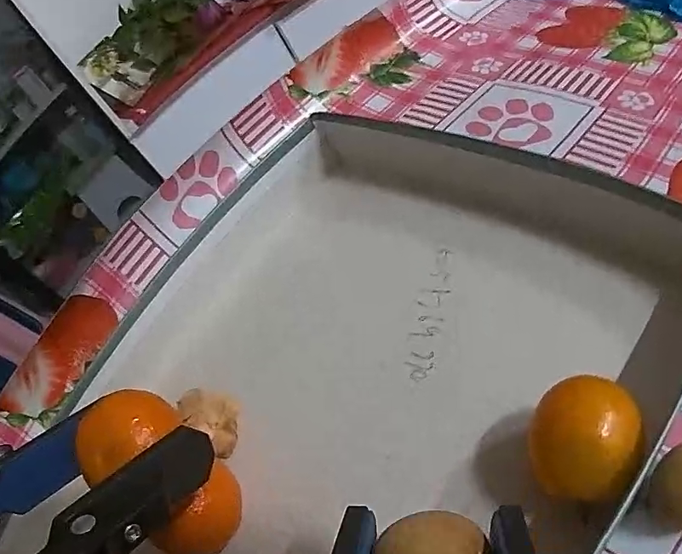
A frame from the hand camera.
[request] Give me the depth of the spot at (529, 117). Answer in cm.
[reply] 25.4 centimeters
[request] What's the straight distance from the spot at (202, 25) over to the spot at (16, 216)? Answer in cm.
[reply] 78.0 centimeters
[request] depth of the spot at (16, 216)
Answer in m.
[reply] 1.249 meters
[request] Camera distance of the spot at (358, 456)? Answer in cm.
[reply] 17.3 centimeters
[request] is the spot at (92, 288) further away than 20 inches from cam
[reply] Nope
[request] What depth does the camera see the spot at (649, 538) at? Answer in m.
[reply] 0.117 meters
